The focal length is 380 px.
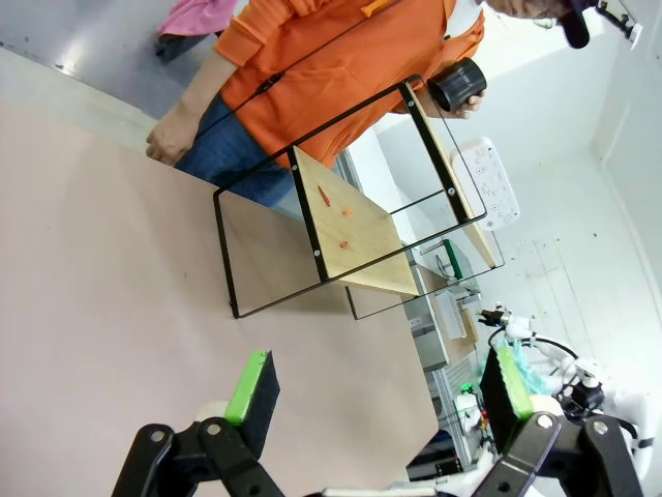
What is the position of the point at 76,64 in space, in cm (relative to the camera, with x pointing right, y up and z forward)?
(-123.1, 91.3, 134.3)

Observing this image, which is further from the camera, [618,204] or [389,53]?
[618,204]

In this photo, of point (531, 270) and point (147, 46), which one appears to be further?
point (531, 270)

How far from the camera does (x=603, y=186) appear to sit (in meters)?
2.94

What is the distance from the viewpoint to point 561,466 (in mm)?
81

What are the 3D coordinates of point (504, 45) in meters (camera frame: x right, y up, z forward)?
(1.078, 1.299, 1.905)

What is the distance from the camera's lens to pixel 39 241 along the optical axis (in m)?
0.29

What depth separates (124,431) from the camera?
301mm

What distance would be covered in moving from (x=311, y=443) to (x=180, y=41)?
220.5cm

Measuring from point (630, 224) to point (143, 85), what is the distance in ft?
13.43

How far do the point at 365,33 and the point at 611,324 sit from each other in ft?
11.67

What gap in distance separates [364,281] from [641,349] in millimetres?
3604

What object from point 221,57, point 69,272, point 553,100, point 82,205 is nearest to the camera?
point 69,272

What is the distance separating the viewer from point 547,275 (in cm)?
319.5

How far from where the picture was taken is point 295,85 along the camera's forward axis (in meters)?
0.61

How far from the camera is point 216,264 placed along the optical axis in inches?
20.73

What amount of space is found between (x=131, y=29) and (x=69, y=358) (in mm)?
2276

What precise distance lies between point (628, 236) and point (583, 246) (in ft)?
1.61

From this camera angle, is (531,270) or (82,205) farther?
(531,270)

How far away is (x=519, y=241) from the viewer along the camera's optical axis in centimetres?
337.6

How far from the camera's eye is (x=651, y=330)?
2528 millimetres

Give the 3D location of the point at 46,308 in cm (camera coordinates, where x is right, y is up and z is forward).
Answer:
(-26.8, -5.1, 27.8)

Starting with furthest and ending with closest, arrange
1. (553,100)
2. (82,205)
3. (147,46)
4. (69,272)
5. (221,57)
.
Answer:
(553,100) > (147,46) > (221,57) > (82,205) > (69,272)
